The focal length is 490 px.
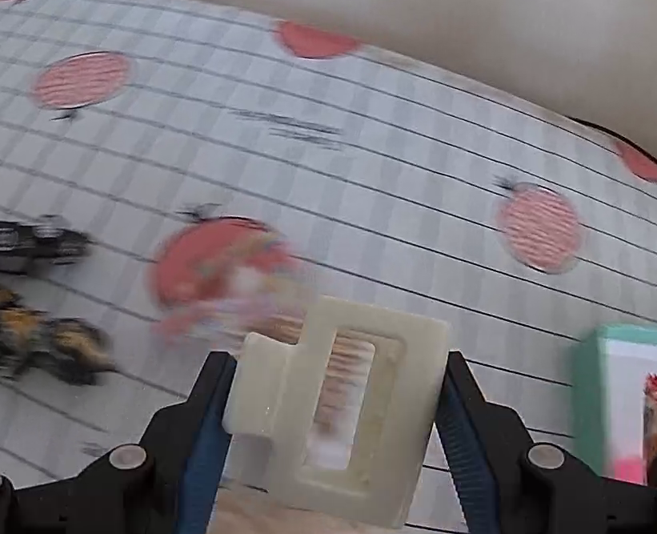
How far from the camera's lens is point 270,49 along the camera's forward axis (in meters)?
0.331

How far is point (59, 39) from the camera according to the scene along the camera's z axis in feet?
1.004

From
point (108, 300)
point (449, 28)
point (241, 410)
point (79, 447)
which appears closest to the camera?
point (241, 410)

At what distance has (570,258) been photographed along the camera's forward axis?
28.8 centimetres

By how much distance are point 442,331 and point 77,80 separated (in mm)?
302

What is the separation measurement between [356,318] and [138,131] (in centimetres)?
22.2

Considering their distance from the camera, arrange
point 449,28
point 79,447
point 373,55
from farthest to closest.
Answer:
point 449,28, point 373,55, point 79,447

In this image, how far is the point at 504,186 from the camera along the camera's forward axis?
306 mm

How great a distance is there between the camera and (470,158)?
0.312 metres

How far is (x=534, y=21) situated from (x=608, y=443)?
342mm

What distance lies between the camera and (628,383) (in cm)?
24.6

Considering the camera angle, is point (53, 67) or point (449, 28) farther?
point (449, 28)

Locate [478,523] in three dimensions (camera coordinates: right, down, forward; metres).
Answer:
(0.026, 0.046, 0.076)

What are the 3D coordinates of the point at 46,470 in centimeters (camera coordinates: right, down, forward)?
(-12.5, 9.2, 18.0)

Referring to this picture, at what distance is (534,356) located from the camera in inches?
9.83

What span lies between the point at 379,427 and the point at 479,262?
18.7cm

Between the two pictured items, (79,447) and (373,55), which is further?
(373,55)

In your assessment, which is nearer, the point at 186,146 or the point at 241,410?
the point at 241,410

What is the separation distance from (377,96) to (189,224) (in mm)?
161

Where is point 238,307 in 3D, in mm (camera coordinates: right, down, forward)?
(-35, 16, 190)

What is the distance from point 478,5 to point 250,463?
38.6cm

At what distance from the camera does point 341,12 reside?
405 millimetres

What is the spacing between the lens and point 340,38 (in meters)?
0.350
